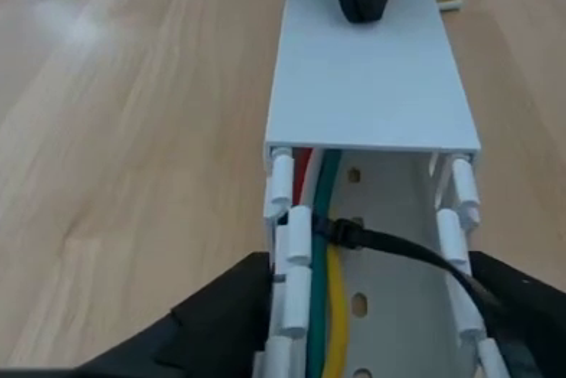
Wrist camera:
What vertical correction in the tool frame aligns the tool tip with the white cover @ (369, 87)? up 4.0 cm
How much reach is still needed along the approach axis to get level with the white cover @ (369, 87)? about 2.6 cm
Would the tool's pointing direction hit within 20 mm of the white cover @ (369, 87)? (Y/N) N
